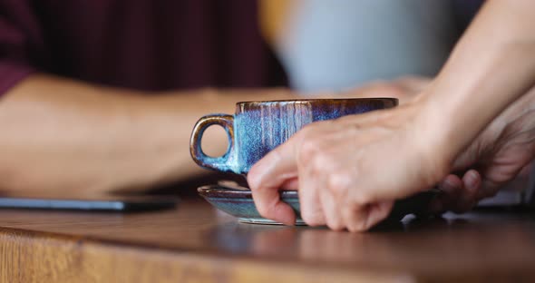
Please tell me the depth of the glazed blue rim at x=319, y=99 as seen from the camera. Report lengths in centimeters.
Roughly 59.9 cm
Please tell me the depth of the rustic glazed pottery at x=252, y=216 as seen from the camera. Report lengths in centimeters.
Roughly 61.8 cm
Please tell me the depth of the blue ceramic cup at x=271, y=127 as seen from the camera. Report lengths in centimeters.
Roughly 60.7 cm
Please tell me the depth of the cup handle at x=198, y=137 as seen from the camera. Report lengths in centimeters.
Roughly 63.8 cm
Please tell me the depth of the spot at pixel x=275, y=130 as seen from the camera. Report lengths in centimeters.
Roughly 60.7 cm
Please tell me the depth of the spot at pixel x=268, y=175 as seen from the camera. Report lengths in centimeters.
Roughly 57.7 cm
